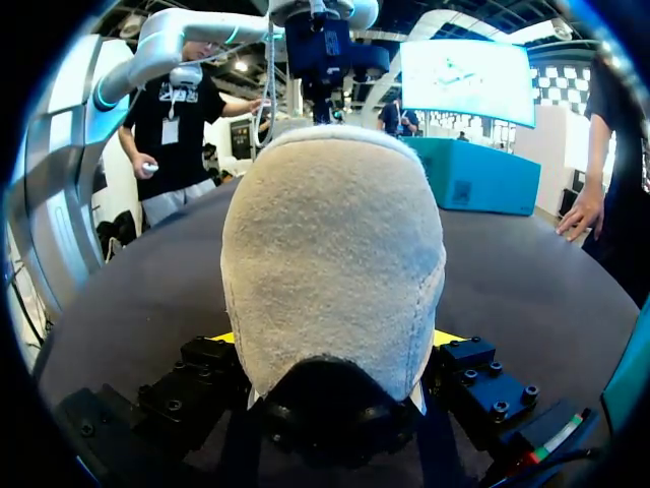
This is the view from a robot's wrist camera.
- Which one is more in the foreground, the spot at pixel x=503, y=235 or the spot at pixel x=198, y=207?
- the spot at pixel x=503, y=235
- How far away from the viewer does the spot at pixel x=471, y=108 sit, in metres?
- roughly 1.017 m
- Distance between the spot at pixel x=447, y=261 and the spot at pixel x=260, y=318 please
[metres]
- roughly 0.219 m
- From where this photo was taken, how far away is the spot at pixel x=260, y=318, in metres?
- roughly 0.057 m
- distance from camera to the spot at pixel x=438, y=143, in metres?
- roughly 0.366 m
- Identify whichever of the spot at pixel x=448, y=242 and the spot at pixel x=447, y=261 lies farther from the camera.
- the spot at pixel x=448, y=242
